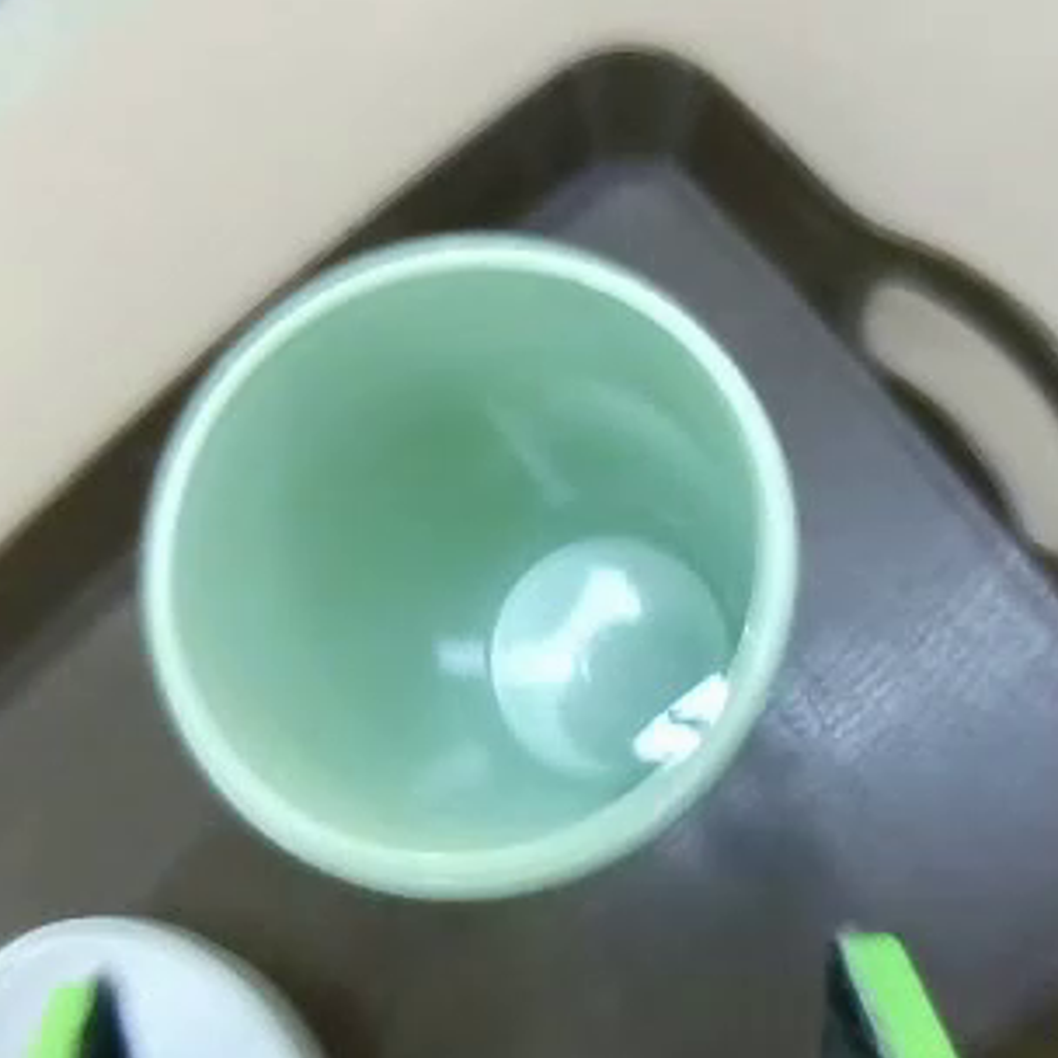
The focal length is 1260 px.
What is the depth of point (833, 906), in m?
0.304
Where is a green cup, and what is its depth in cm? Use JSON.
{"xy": [426, 562], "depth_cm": 26.5}
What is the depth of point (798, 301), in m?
0.321
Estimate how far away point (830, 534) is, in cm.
31.4
